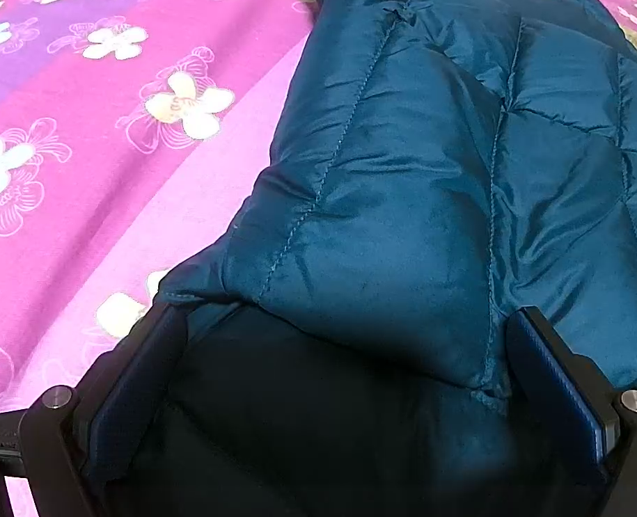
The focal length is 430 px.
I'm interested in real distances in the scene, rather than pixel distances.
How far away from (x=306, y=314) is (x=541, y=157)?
4.28 inches

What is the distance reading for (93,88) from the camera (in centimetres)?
18.1

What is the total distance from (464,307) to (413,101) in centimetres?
7.0

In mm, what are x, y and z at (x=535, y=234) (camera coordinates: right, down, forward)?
(73, -7, 131)

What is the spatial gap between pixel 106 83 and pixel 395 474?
206 mm

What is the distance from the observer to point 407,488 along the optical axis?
3.79 inches

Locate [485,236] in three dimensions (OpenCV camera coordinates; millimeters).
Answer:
(50, -6, 123)

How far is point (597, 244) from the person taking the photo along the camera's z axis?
12.9 cm

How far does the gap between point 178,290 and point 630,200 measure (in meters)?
0.171

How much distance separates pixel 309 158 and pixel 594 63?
0.546 ft

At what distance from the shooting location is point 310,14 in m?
0.237

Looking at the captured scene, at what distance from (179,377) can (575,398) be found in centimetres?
9.5

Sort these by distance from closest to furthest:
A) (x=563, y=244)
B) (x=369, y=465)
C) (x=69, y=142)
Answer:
(x=369, y=465)
(x=563, y=244)
(x=69, y=142)

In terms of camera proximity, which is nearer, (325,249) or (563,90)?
(325,249)

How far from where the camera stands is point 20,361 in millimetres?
110

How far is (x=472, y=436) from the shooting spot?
102 millimetres

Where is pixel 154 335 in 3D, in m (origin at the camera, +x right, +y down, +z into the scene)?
(-0.039, 0.019, 0.096)

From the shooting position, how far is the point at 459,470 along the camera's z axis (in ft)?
0.322

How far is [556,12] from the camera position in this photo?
8.55 inches

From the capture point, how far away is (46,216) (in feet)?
0.464

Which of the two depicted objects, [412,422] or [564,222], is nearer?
[412,422]

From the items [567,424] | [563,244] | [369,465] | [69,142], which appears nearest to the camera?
[567,424]
